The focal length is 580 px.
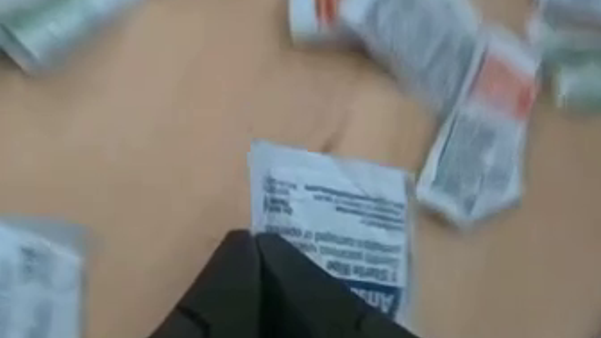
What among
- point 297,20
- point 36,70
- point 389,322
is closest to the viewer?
point 389,322

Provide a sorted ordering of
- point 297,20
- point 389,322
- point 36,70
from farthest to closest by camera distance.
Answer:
point 297,20 > point 36,70 > point 389,322

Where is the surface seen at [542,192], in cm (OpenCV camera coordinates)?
(6.7, 0.7, 18.0)

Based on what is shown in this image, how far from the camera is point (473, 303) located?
0.524 ft

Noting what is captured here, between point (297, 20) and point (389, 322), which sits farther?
point (297, 20)

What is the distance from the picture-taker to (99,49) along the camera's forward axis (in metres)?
0.156

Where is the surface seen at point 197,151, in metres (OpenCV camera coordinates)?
(-0.028, -0.005, 0.153)

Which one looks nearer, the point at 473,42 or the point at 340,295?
the point at 340,295

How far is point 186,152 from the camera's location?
5.99 inches

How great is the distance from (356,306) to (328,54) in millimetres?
112

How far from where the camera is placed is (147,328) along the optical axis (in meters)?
0.132

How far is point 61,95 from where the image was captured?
14.8 cm

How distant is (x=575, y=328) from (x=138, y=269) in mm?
114

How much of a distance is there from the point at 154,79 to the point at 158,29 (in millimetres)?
17

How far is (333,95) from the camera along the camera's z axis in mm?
173

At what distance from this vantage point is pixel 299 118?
0.166 meters

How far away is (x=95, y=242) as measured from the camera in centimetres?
13.6

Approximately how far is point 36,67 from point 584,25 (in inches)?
6.78

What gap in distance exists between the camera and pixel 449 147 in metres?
0.170

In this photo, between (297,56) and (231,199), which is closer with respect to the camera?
(231,199)

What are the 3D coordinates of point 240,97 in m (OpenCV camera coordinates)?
(-0.017, -0.020, 0.164)

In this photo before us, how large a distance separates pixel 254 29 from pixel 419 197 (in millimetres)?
67

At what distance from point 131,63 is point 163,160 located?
31 millimetres
